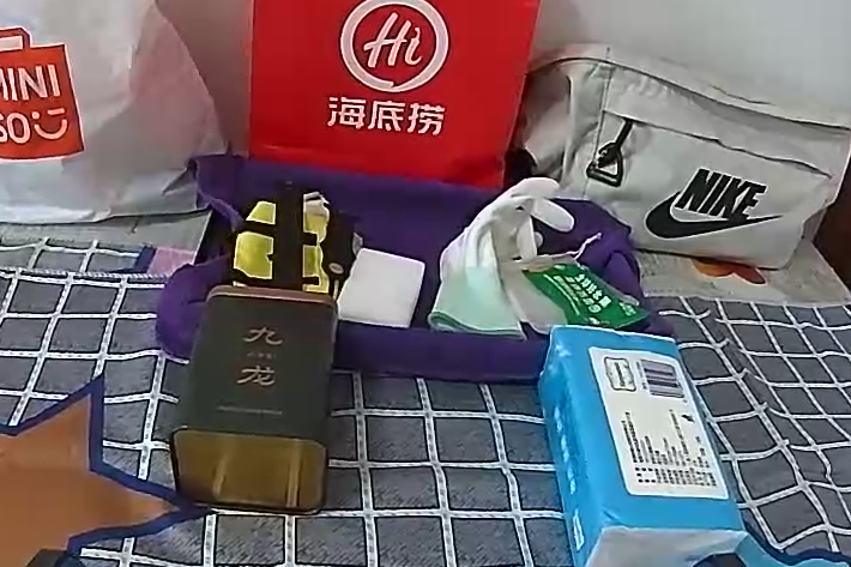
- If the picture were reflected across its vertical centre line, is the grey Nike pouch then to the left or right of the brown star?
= left
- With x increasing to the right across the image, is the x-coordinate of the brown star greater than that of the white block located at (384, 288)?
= no
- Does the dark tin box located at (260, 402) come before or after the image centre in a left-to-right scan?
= before
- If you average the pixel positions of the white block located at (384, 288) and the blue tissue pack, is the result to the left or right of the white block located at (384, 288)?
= right
